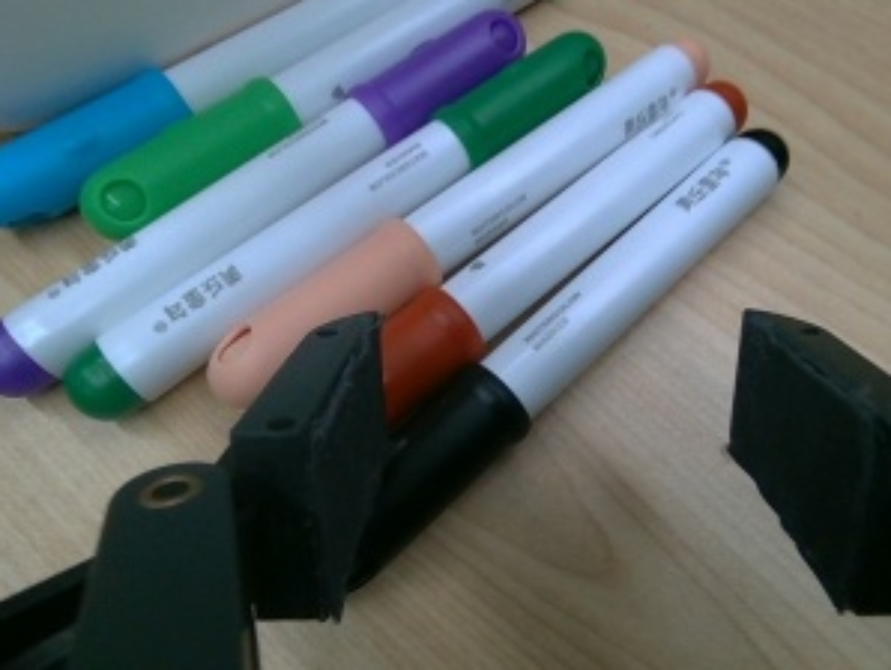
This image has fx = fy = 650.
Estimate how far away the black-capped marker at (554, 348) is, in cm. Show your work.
Physical size ≈ 1.4 cm
Edges: (529, 321), (578, 374)
Size in pixels = √((578 − 529)² + (374 − 321)²) = 72 px
Depth = focal length × physical size ÷ size in pixels = 650 × 1.4 ÷ 72 = 12.6 cm
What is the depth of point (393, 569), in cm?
11.8
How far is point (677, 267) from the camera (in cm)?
13.4
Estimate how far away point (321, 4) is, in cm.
15.5
